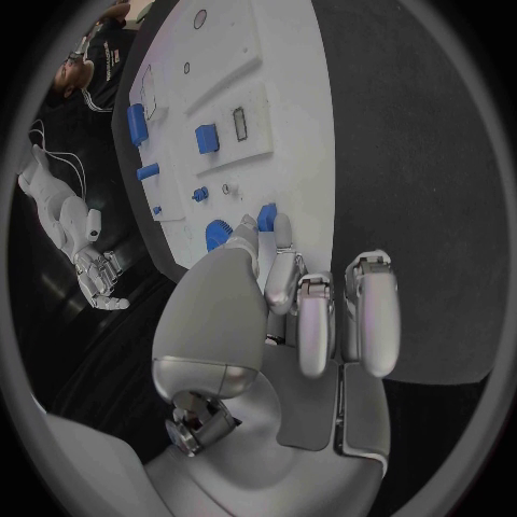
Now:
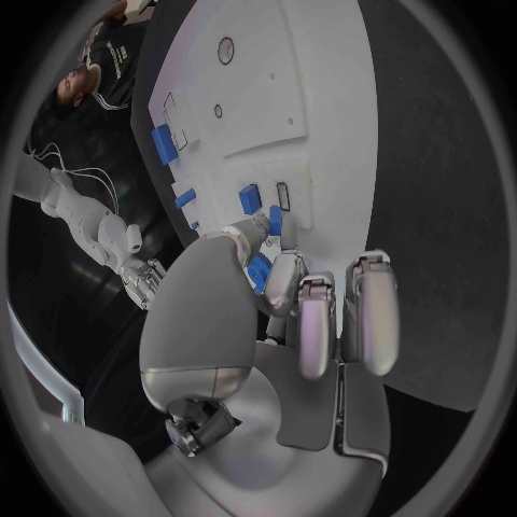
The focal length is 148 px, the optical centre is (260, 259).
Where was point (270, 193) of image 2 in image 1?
[227, 125]
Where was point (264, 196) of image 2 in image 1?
[221, 132]
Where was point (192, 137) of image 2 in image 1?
[161, 101]
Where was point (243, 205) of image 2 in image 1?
[200, 144]
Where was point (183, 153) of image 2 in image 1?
[153, 129]
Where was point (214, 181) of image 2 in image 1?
[177, 147]
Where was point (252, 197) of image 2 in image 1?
[209, 134]
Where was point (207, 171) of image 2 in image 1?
[171, 139]
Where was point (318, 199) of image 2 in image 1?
[275, 116]
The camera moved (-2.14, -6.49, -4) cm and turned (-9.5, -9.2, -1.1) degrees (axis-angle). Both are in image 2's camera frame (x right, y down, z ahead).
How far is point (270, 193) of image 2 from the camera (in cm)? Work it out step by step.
Same point in image 1: (227, 125)
Lens distortion: too large to triangulate
Depth by eye ≈ 13.9 cm
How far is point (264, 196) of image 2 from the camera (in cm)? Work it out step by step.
Same point in image 1: (221, 132)
Lens distortion: too large to triangulate
Depth by eye ≈ 14.7 cm
